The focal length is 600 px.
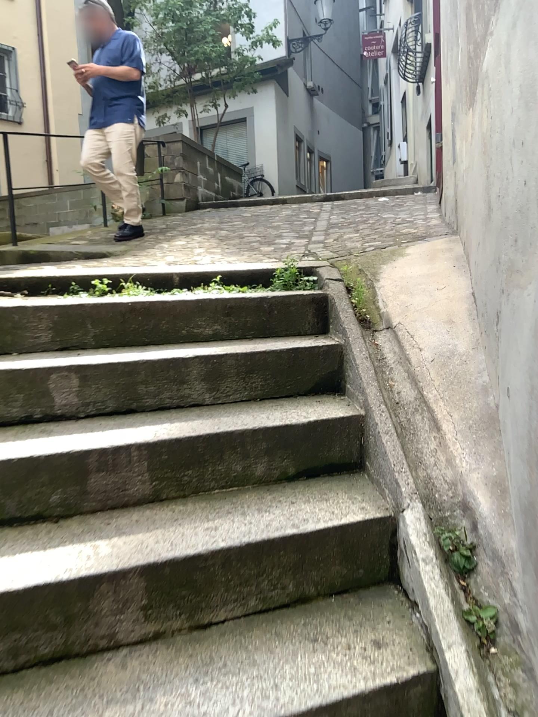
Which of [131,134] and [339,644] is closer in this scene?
[339,644]

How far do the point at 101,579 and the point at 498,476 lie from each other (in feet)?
3.12

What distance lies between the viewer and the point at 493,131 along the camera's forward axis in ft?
4.50

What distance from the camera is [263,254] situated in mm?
3264

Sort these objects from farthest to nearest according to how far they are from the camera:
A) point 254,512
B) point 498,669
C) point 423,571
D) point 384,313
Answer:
point 384,313 → point 254,512 → point 423,571 → point 498,669

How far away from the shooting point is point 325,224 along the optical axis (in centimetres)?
409

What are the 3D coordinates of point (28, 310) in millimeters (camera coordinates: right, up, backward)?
(-859, 142, -2145)

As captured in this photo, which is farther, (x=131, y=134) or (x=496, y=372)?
(x=131, y=134)

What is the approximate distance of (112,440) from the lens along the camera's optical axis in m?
1.62

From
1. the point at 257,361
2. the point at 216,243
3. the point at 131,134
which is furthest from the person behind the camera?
the point at 131,134

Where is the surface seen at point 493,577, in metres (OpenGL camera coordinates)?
(0.50, -0.50, -1.32)

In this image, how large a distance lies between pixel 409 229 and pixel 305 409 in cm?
194

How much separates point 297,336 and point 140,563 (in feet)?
4.05

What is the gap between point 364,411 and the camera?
73.0 inches

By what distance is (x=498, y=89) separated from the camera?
4.20ft

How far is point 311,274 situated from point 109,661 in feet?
6.37

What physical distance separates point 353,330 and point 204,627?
1.14 meters

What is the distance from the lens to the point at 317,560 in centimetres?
148

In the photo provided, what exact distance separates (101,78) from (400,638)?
4210mm

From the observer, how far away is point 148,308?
223 cm

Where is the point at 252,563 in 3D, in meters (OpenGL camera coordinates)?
(-0.04, -0.50, -1.41)

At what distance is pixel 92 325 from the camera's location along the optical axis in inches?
85.7

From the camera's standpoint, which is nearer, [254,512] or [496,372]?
[254,512]
